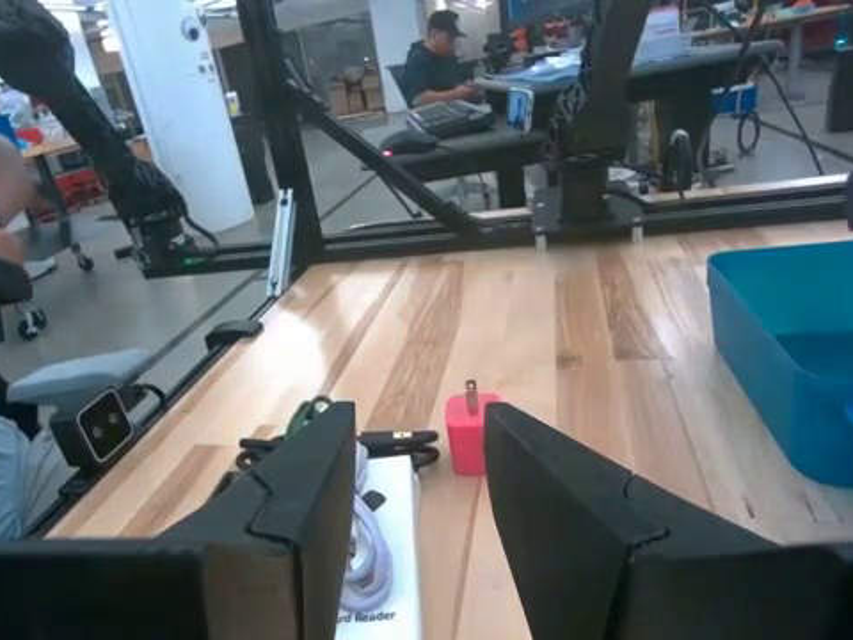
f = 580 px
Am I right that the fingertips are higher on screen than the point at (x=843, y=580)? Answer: Yes.
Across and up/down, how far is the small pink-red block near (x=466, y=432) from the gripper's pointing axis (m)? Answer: It's 0.048m right and 0.125m down in the gripper's frame.
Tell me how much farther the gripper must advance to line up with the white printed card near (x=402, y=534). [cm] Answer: 13.1cm or so.
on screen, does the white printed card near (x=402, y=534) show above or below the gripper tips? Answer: The white printed card near (x=402, y=534) appears below the gripper tips in the image.
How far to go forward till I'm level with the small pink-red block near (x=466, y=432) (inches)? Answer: Close to 8.0in.
